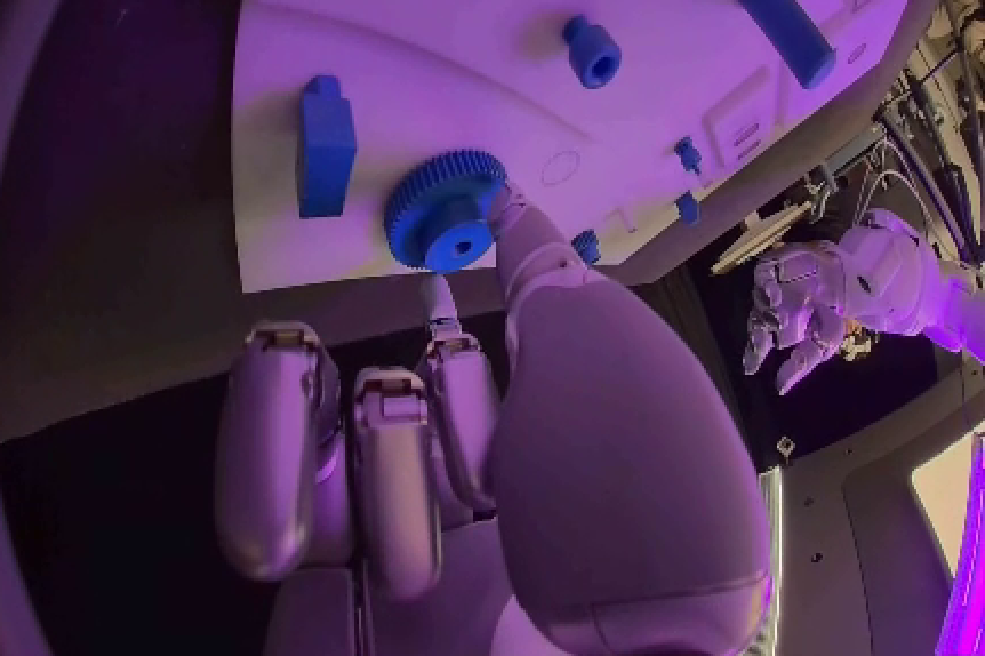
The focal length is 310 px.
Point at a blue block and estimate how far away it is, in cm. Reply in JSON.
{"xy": [325, 145], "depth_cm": 5.7}
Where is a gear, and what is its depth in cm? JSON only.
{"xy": [446, 213], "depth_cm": 11.8}
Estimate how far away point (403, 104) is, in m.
0.083
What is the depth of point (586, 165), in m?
0.163
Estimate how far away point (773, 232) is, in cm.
118.8
